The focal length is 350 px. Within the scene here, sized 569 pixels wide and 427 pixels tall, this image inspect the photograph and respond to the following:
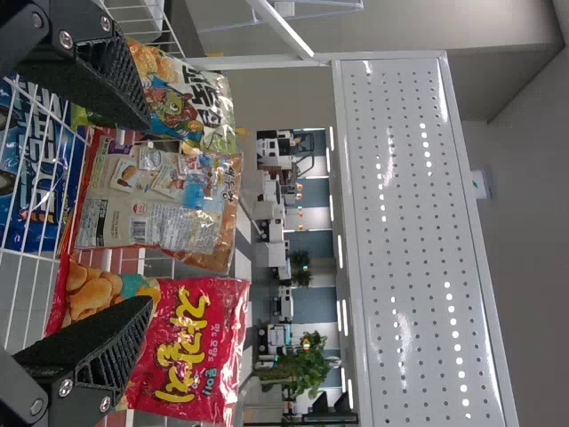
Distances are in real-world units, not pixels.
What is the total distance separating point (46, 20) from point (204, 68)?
0.542 m

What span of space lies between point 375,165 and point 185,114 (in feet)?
0.926

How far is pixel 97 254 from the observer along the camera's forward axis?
0.488 metres

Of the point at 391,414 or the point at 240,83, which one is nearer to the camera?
the point at 391,414

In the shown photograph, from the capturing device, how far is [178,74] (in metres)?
0.506

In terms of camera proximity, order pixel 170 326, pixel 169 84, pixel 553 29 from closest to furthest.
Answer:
pixel 170 326 < pixel 169 84 < pixel 553 29

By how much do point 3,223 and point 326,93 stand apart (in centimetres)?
199.4

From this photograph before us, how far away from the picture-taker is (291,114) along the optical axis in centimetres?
237.6

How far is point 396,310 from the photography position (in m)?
0.463

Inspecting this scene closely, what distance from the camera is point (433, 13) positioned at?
1.960 metres

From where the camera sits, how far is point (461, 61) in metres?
2.022

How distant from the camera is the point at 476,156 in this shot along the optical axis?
8.670 ft

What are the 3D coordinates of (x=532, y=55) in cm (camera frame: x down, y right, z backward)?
(-88.1, 137.7, -195.5)

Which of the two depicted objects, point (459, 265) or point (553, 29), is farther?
point (553, 29)

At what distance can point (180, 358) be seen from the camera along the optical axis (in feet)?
1.295

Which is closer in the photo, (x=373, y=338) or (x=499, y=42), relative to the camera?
(x=373, y=338)

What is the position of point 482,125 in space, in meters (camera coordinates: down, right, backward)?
(-0.653, 1.472, -2.643)

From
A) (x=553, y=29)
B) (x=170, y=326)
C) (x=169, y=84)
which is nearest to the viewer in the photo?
(x=170, y=326)

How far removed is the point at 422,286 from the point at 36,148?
534 mm

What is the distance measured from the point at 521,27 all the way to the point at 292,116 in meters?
1.393

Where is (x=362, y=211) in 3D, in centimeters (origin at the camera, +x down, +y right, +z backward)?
(0.0, 10.5, -50.0)

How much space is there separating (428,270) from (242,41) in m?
1.866

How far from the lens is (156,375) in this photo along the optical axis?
0.384 meters
